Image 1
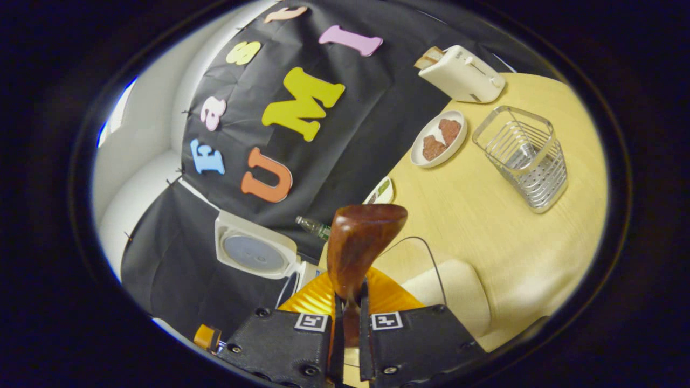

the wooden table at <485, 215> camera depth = 19.2 cm.
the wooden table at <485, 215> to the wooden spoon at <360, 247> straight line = 23.2 cm.
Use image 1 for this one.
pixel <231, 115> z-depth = 67.7 cm.
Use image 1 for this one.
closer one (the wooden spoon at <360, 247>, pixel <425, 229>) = The wooden spoon at <360, 247>.
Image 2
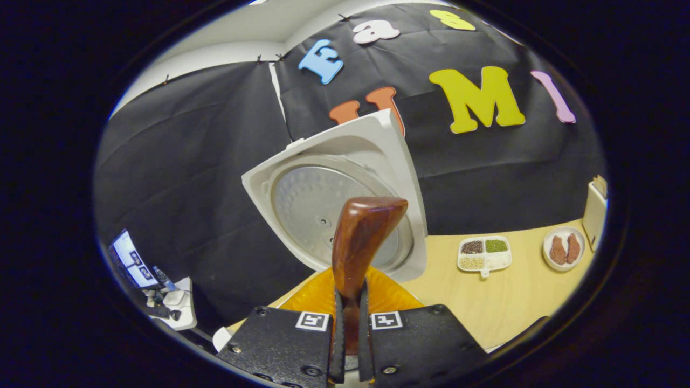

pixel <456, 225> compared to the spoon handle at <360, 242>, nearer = The spoon handle at <360, 242>.
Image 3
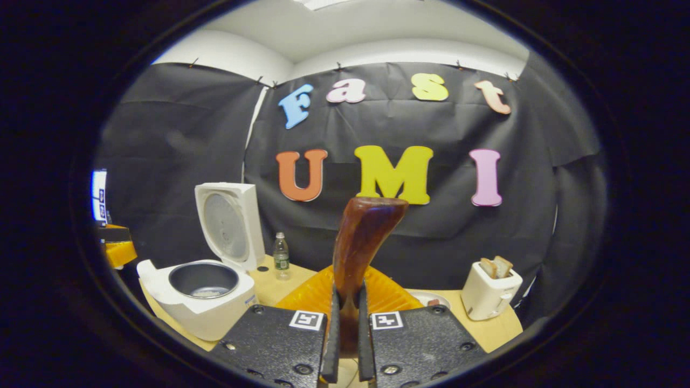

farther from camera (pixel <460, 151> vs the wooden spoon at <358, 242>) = Pixel <460, 151>.
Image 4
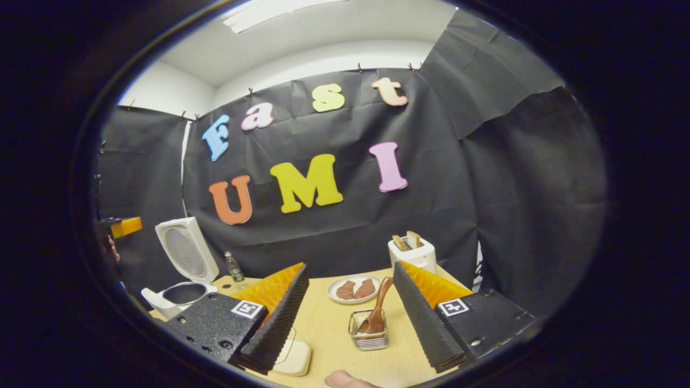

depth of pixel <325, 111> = 91.1 cm.
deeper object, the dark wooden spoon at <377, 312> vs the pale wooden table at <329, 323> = The pale wooden table.
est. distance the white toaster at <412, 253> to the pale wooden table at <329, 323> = 35.2 cm.
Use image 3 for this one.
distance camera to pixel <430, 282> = 66.4 cm.
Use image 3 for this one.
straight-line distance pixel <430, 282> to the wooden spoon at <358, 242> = 83.2 cm.
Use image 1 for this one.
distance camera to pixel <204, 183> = 86.1 cm.
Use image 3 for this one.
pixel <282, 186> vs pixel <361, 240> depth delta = 80.9 cm.
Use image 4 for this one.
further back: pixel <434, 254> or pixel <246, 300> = Pixel <434, 254>.
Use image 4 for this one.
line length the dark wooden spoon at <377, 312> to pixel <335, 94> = 121.8 cm.
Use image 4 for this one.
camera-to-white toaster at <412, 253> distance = 47.4 cm.
